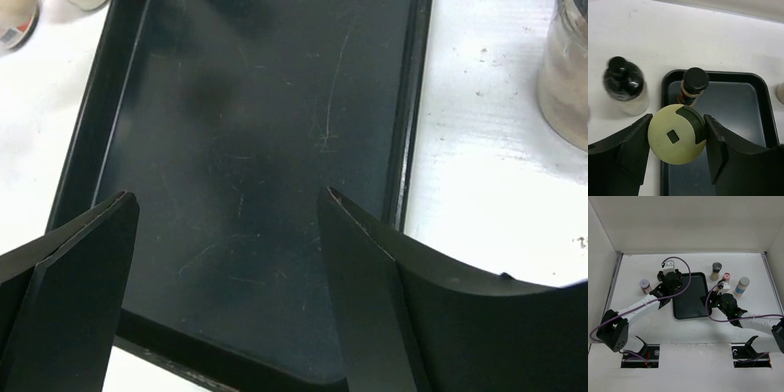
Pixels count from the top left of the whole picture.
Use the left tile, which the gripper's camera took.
Compared with the fingertips, the tray at x=272, y=96 sits off to the side by 25 mm right.
Measured along the approach axis, the fingertips are short of the tray at x=272, y=96 by 115 mm.
